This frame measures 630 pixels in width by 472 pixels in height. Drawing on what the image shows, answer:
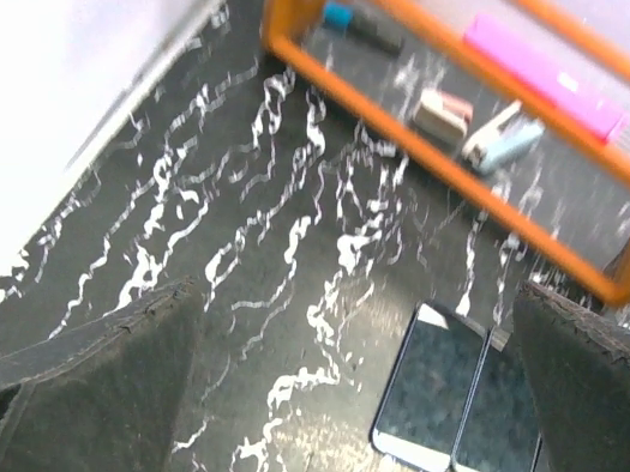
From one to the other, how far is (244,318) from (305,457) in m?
0.126

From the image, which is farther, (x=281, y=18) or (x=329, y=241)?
(x=281, y=18)

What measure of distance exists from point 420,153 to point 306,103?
14.1cm

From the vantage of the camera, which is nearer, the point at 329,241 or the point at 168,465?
the point at 168,465

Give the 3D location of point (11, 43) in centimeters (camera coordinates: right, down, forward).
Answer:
(-21.6, -13.8, 39.0)

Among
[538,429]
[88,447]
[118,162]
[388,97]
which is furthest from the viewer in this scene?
[388,97]

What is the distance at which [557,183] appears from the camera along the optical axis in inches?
23.49

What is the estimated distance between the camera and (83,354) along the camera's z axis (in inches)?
3.70

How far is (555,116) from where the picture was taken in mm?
427

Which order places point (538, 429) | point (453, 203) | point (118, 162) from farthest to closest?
point (453, 203) → point (118, 162) → point (538, 429)

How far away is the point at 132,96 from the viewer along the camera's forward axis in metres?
0.549

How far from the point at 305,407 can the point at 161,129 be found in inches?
12.04

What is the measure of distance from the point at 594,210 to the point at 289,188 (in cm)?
36.3

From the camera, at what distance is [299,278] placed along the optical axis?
48.8 centimetres

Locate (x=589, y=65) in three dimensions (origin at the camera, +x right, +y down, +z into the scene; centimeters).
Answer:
(27.2, -16.9, 48.5)

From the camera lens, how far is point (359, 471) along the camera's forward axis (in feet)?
1.374

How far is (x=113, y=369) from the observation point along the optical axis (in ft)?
0.336

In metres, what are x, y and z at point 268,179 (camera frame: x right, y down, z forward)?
(-0.046, -0.058, 0.532)

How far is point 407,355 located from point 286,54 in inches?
13.91

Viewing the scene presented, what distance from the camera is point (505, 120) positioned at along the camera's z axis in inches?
22.36

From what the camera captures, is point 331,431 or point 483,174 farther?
point 483,174

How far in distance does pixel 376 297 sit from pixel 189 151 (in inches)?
9.27

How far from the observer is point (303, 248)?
50.3cm
